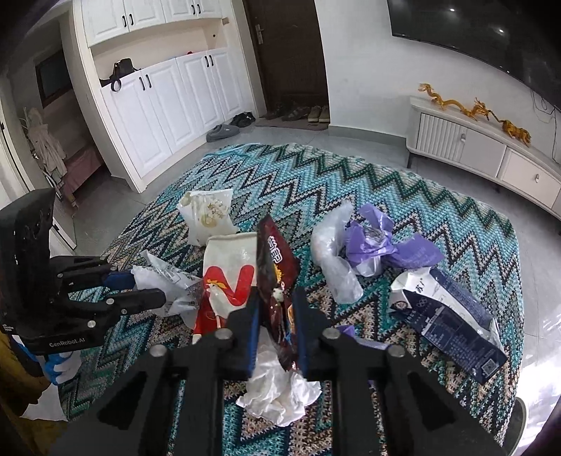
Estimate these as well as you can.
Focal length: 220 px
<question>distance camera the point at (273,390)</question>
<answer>11.3 cm.</answer>
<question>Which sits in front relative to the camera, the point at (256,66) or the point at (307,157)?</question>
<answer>The point at (307,157).</answer>
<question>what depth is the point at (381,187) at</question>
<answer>27.1 cm.</answer>
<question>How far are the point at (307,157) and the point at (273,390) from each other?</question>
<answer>33.7 cm.</answer>
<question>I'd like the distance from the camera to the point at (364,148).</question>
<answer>128.1 cm.</answer>
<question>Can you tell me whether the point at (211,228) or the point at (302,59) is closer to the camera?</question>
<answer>The point at (211,228).</answer>
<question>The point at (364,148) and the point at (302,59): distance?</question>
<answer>122.9 cm.</answer>
